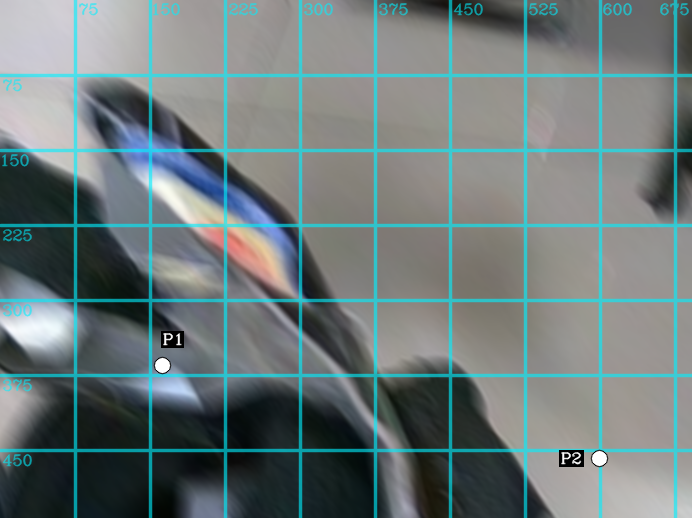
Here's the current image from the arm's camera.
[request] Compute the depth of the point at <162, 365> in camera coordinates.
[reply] approximately 10.6 centimeters
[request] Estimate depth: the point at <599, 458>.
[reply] approximately 69.8 centimeters
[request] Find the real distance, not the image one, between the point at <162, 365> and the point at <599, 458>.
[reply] approximately 65.9 centimeters
